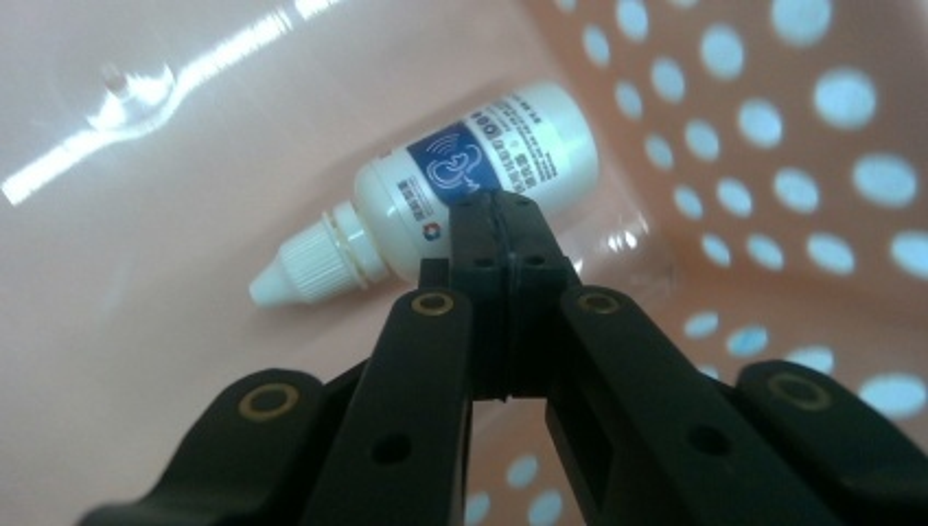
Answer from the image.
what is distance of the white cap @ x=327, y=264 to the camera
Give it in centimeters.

Looks like 11 cm.

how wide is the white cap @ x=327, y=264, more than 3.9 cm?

no

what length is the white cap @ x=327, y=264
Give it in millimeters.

close to 33 mm

